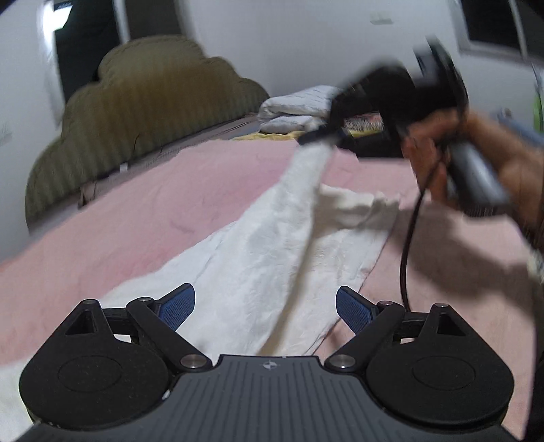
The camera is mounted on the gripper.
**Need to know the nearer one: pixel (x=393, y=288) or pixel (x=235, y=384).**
pixel (x=235, y=384)

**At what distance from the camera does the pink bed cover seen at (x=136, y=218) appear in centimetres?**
40.0

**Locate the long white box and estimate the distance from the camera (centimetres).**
not in frame

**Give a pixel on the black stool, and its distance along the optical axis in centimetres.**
no black stool visible

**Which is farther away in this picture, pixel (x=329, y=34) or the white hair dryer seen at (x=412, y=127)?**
not visible

